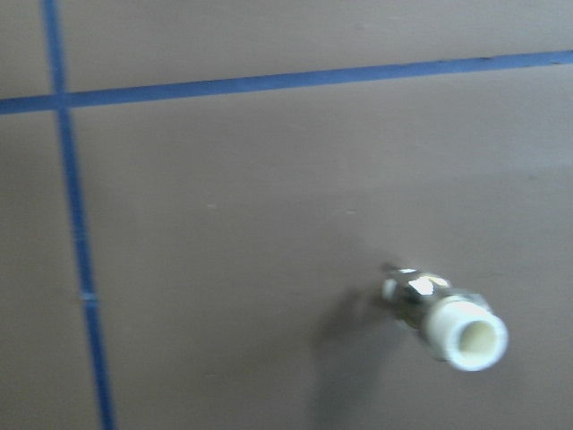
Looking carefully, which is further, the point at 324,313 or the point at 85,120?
the point at 324,313

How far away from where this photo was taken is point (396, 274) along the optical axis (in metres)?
0.31

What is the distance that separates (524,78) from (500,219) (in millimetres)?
106

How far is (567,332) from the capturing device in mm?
330

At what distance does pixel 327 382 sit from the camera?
1.017ft

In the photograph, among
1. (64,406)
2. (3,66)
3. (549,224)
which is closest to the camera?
(3,66)

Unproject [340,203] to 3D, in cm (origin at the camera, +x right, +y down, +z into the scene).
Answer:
(3.9, -1.0, 30.1)

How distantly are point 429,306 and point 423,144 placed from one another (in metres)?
0.12

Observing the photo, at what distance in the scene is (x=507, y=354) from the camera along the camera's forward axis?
0.33 metres

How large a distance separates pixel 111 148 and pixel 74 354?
5.67 inches

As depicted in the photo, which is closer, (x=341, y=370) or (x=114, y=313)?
(x=114, y=313)

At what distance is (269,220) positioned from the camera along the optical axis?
0.30 meters

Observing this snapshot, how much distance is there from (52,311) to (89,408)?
2.88 inches

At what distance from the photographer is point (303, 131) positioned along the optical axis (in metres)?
0.29

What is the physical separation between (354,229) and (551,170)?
160 millimetres

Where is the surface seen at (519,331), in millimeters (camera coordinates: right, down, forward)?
(182, 90, 325)

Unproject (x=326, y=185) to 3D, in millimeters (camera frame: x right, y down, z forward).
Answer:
(28, -23, 299)

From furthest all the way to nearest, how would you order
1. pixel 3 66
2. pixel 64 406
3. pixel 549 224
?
pixel 549 224
pixel 64 406
pixel 3 66

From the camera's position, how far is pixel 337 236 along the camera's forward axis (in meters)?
0.30

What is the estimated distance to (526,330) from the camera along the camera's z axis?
1.069ft

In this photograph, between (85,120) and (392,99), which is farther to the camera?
(392,99)

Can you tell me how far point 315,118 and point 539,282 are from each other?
21.6 centimetres

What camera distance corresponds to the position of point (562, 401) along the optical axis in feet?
1.09
